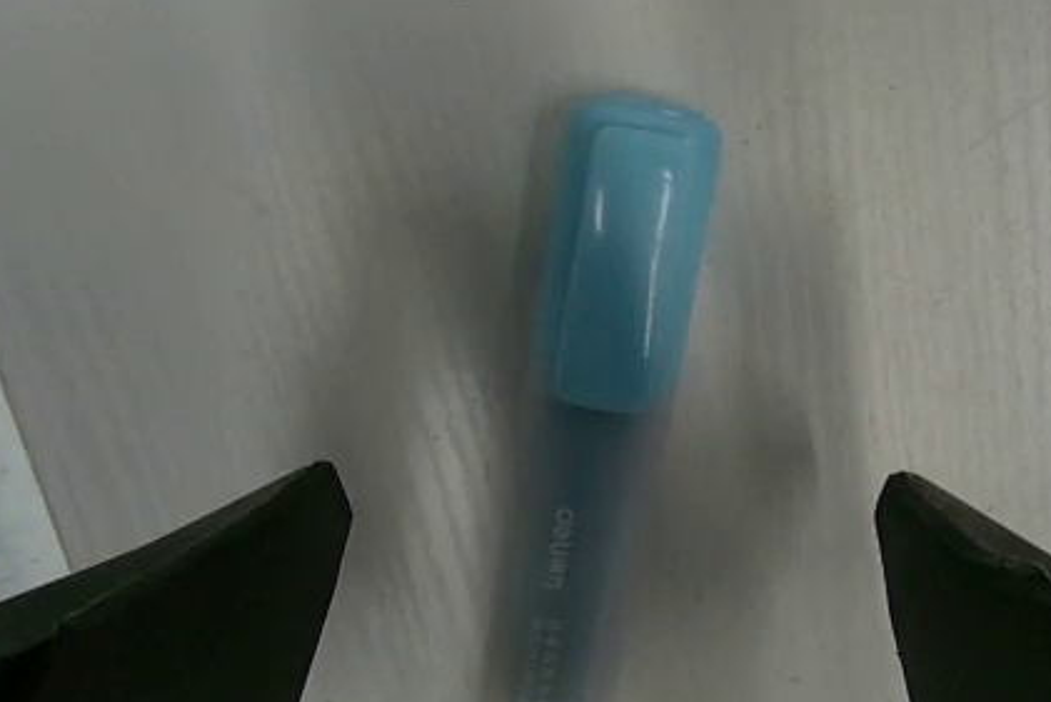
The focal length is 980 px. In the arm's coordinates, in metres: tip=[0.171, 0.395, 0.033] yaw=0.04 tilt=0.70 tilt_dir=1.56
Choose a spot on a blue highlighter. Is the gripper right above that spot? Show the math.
Blue highlighter: pixel (640, 156)
Going straight down, the gripper lands at: (608, 484)
Error right in the image ~ 0.004 m
Error up in the image ~ 0.050 m
Image right, in the arm's axes = (cos(yaw), sin(yaw)) = (cos(0.04), sin(0.04)) = (0.999, 0.040)
Image up, in the arm's axes = (-sin(yaw), cos(yaw)) = (-0.040, 0.999)
Move = error right * image right + error up * image up = 0.004 * (0.999, 0.040) + 0.050 * (-0.040, 0.999) = (0.002, 0.050) m
Target = tip + move = (0.171, 0.395) + (0.002, 0.050) = (0.173, 0.445) m
Length of the move = sqrt(0.002**2 + 0.050**2) = 0.050 m
Lined up (within 0.02 m)? 0.050 >= 0.02, so no
